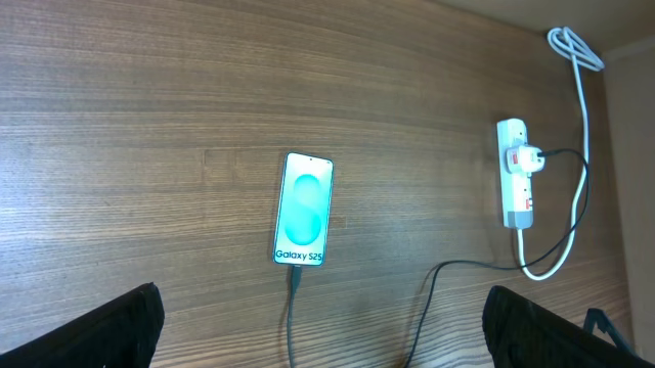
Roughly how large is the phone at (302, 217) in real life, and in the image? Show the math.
Real span ≈ 14.3 cm
Edge pixels: (298, 264), (309, 156)
Span in pixels = sqrt((309 - 298)^2 + (264 - 156)^2) = 109 px
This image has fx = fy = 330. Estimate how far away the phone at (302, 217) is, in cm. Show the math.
Distance from the camera = focal length * real span / span in pixels = 330 * 14.3 / 109 = 43.3 cm
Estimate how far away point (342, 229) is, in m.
0.468
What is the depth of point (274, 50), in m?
0.449
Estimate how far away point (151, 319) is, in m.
0.089
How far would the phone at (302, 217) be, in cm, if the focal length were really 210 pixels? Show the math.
Distance from the camera = focal length * real span / span in pixels = 210 * 14.3 / 109 = 27.6 cm
